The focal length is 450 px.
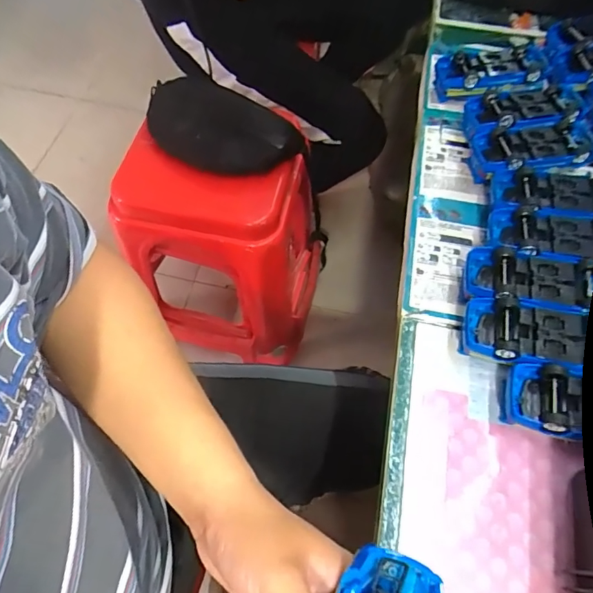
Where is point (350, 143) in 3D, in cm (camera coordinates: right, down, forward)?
(13.2, -37.4, 110.7)

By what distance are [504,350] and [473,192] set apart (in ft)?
0.734

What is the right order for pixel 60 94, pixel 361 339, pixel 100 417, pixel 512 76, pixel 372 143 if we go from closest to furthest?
pixel 100 417
pixel 512 76
pixel 372 143
pixel 361 339
pixel 60 94

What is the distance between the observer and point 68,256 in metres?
0.327

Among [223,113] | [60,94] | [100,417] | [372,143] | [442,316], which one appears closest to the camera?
[100,417]

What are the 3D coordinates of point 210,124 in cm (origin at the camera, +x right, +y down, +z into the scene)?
(-14.3, -28.7, 75.7)

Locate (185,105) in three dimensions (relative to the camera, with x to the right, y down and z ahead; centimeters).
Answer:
(-18.1, -31.3, 74.5)

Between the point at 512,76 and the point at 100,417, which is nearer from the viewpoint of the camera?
the point at 100,417

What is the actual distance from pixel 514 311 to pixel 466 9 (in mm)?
608

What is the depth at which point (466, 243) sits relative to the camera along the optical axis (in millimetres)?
484

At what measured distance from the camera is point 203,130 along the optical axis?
773 mm

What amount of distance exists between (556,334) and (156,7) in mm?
984

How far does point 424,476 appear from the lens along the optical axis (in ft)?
1.200

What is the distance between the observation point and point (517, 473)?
0.373 m

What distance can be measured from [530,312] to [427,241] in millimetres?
128

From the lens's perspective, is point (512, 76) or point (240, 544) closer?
point (240, 544)

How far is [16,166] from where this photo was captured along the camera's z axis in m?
0.284

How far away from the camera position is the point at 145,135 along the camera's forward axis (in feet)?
2.607

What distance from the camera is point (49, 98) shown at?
66.42 inches

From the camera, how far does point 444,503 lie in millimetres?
358

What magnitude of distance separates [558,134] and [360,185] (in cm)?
106.5

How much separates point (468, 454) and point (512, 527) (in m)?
0.060

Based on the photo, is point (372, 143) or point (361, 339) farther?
point (361, 339)
